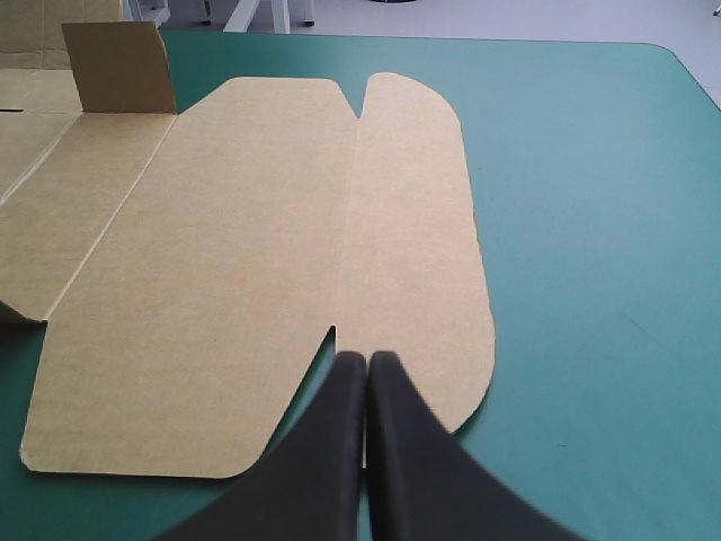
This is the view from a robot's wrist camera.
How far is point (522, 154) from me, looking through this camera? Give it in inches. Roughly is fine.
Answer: Approx. 20 in.
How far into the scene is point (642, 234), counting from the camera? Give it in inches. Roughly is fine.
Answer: Approx. 17 in.
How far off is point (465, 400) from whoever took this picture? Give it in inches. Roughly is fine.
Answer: Approx. 12 in.
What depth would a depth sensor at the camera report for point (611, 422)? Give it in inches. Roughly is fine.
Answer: Approx. 12 in.
